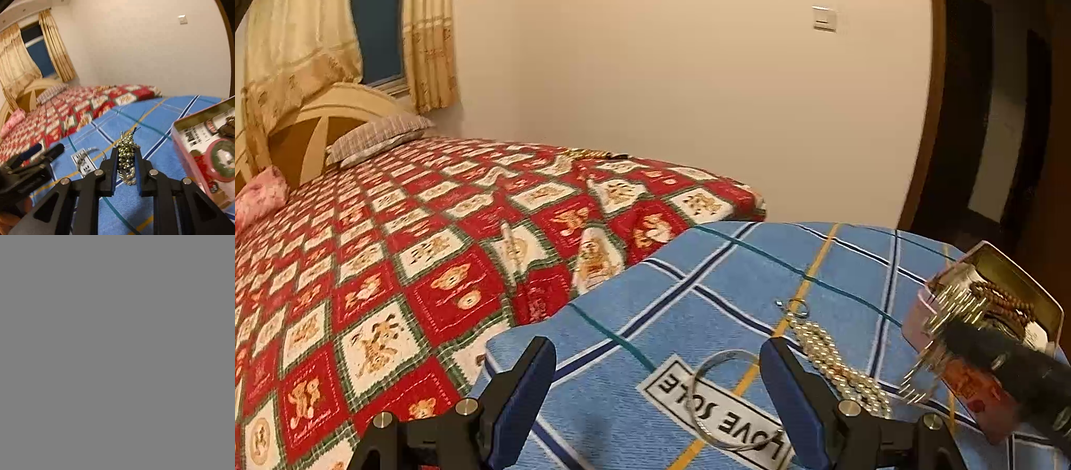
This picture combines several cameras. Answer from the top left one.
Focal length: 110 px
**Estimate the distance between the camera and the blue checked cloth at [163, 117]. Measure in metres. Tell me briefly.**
Estimated at 0.239 m.

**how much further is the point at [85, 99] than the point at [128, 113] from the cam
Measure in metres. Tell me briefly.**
Just about 0.300 m.

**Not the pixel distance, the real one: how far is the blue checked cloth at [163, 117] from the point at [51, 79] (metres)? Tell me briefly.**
I get 2.209 m.

